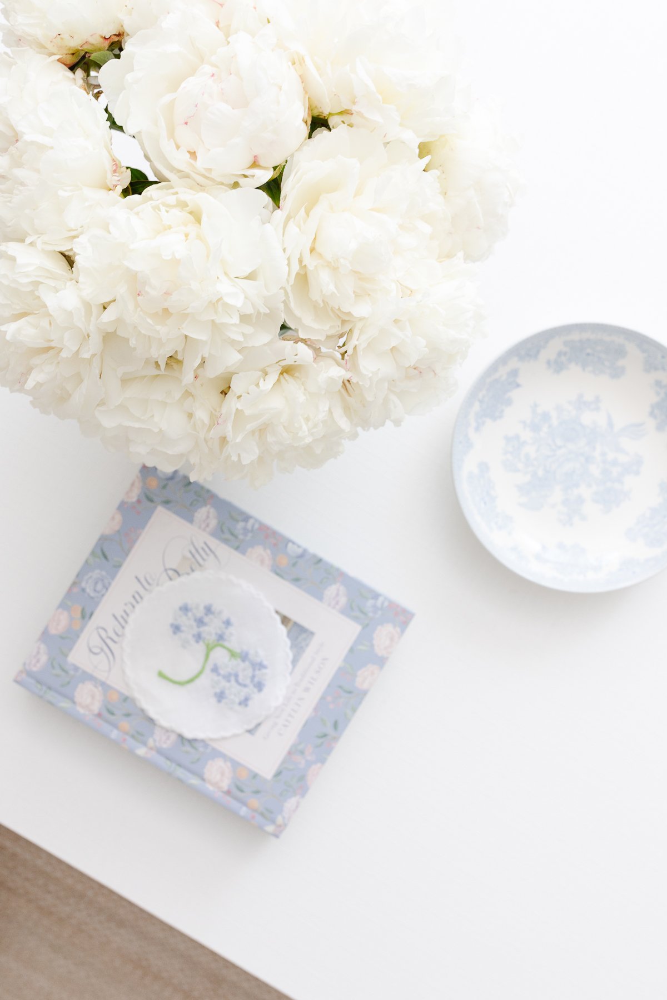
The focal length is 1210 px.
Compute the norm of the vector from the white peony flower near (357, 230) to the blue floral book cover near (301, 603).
Approximately 427mm
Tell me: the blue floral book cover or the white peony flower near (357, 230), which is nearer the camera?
The white peony flower
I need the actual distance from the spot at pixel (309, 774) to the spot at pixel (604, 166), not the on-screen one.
Approximately 588mm
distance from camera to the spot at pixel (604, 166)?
Approximately 1059mm
